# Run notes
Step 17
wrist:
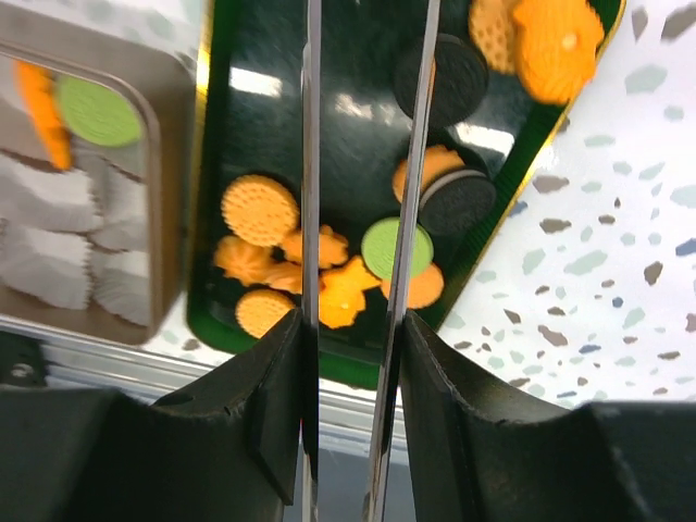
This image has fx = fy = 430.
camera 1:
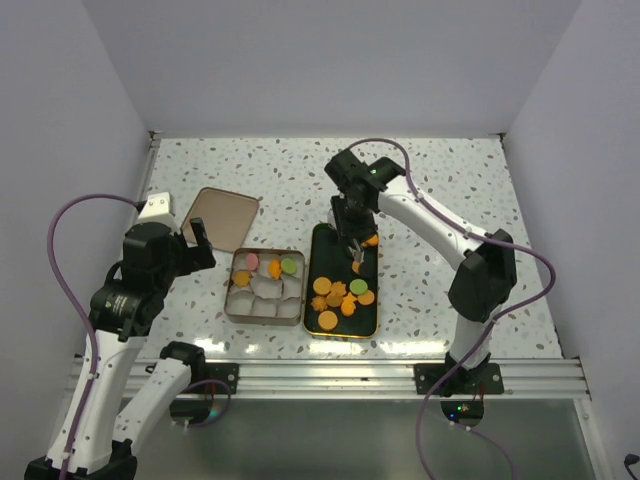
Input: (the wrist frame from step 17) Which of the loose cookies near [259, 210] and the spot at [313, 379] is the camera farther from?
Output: loose cookies near [259, 210]
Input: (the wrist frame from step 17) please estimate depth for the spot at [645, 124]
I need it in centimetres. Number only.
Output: 23.3
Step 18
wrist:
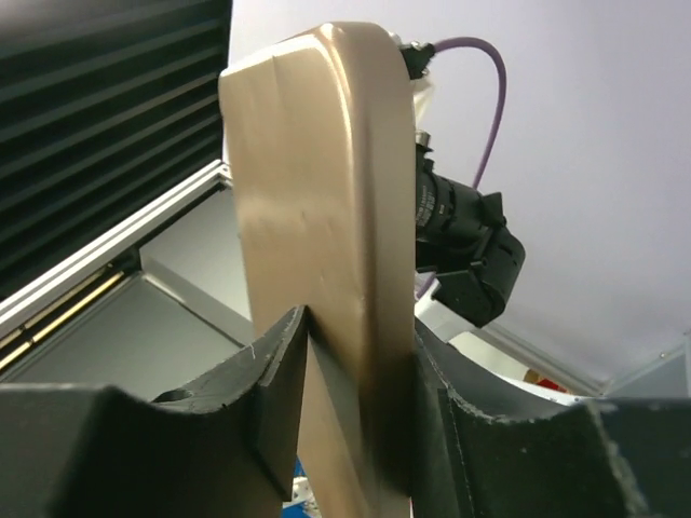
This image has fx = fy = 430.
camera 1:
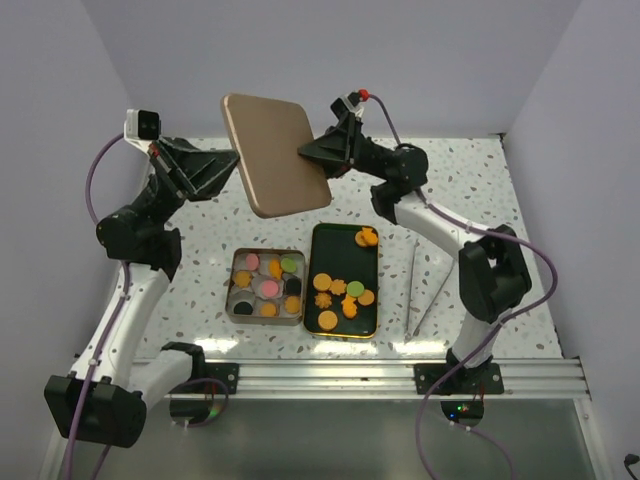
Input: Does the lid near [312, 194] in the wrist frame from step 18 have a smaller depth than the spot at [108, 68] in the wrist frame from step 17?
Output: yes
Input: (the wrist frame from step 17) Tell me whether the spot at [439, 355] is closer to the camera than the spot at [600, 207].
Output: yes
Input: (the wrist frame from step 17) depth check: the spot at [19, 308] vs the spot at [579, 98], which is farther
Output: spot at [19, 308]
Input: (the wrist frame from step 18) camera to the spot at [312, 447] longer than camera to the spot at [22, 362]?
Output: no
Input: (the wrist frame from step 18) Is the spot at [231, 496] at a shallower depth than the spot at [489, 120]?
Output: yes
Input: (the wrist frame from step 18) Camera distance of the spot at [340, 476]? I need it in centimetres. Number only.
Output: 14.3
